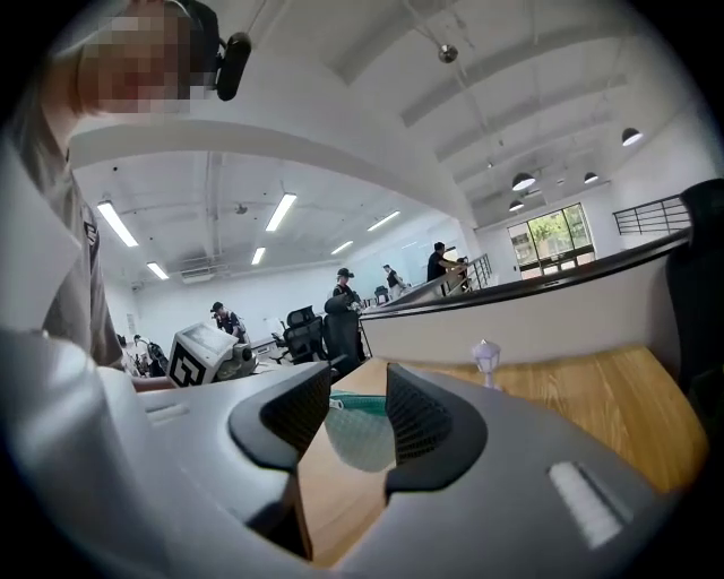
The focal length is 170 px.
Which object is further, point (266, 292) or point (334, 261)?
point (334, 261)

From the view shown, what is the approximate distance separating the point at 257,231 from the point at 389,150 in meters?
4.429

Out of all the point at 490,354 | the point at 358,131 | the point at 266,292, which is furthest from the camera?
the point at 266,292

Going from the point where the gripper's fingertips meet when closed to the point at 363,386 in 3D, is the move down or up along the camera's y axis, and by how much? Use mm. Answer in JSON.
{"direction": "down", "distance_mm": 401}

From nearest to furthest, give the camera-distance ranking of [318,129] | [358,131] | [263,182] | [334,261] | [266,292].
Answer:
[318,129] → [358,131] → [263,182] → [266,292] → [334,261]

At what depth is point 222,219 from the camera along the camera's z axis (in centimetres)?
327.2

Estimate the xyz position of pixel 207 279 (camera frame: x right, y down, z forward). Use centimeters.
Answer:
(-498.8, -14.3, 452.6)

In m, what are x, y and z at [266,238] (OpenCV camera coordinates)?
(-3.068, -1.516, 5.120)

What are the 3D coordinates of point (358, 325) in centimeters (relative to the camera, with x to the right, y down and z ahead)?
(-1.9, 36.4, 149.8)

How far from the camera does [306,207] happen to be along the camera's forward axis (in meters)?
4.204

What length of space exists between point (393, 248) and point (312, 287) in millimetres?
3481

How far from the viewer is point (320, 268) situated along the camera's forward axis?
7040mm

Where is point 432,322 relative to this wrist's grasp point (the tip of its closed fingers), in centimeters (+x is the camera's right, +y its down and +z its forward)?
(31.3, 11.0, 57.6)

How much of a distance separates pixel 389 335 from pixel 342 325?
76.7 centimetres

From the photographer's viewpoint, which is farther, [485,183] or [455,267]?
[485,183]

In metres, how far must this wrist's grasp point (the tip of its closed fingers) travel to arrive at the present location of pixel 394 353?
0.847

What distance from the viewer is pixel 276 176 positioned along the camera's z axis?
2.813 meters

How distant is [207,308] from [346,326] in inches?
219.62

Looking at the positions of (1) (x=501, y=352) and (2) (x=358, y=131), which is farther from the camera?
(2) (x=358, y=131)

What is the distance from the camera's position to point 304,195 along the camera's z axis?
3.721m

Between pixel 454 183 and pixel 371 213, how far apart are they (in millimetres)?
2800

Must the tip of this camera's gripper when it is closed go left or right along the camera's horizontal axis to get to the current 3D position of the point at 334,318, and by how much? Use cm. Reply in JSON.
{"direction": "left", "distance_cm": 24.6}

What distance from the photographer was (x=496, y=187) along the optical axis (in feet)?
15.969

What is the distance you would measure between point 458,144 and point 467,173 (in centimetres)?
144.4

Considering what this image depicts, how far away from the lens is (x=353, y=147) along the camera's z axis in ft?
3.927

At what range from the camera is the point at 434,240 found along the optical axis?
5019mm

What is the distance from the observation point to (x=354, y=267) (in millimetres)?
6672
